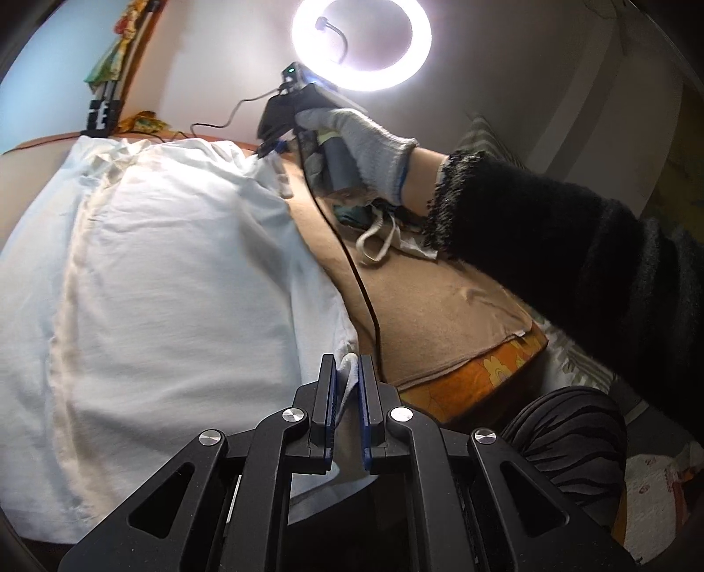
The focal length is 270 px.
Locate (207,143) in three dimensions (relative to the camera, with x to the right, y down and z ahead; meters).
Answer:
(-0.225, -0.237, 0.345)

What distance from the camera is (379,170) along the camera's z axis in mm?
224

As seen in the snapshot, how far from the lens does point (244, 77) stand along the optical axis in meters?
0.406

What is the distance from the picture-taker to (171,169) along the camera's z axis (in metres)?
0.275

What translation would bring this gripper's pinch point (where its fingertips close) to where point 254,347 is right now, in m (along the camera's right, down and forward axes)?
(-0.058, 0.002, 0.030)

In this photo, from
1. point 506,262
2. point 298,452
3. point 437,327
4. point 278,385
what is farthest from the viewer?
point 437,327

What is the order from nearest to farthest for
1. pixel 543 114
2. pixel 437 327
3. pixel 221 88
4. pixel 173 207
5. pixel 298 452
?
pixel 298 452 < pixel 173 207 < pixel 437 327 < pixel 221 88 < pixel 543 114

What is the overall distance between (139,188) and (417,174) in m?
0.296

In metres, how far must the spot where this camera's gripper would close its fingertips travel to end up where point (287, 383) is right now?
0.046

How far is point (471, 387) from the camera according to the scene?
24.3 centimetres

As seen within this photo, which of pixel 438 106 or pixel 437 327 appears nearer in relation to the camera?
pixel 437 327

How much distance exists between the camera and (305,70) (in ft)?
0.847

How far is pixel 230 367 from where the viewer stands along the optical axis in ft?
0.467

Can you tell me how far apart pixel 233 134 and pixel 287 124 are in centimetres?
33.8

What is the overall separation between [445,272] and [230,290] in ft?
1.181

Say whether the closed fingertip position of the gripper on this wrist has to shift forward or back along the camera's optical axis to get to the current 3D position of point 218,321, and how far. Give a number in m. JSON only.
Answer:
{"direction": "forward", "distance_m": 0.032}

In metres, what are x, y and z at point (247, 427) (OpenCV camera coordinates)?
(-0.053, 0.072, 0.122)

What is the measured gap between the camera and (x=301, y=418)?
73 millimetres

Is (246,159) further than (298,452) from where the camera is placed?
Yes

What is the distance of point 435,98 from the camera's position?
616 millimetres

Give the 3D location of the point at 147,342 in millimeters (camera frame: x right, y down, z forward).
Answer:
(-118, 31, 125)

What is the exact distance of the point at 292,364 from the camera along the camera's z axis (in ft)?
0.536

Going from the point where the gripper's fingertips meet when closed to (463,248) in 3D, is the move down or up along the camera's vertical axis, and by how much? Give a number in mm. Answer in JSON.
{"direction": "up", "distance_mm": 69}

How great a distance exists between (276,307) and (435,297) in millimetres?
230

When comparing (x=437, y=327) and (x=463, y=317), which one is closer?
(x=437, y=327)

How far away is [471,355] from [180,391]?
0.288 meters

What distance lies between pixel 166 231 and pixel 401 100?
69.1cm
